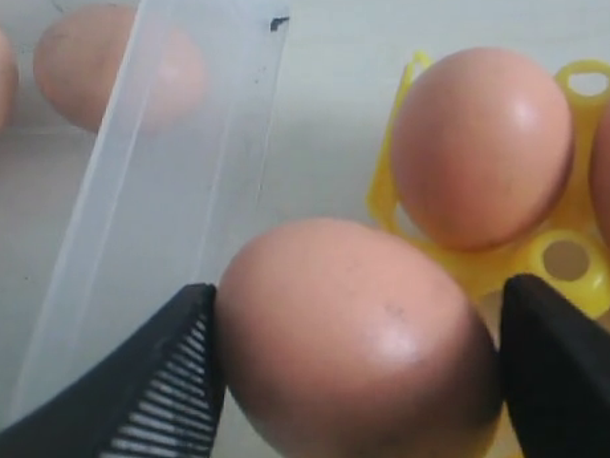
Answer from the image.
Measured sideways from the fingers, the position of the yellow tray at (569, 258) is 1.8 in to the right.
Measured along the approach axis, the fingertips are short of the yellow tray by 0.8 in.
Right now, the brown egg is 0.9 in from the gripper tips.
